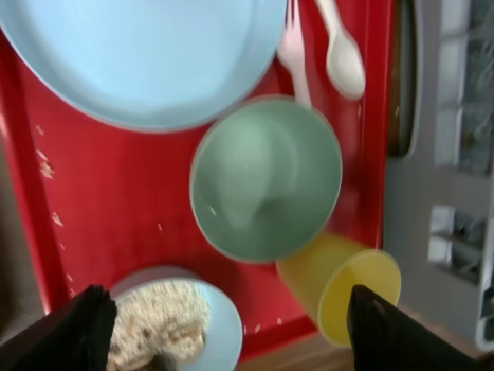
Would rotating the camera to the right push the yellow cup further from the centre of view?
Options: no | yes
no
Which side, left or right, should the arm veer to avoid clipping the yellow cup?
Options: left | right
left
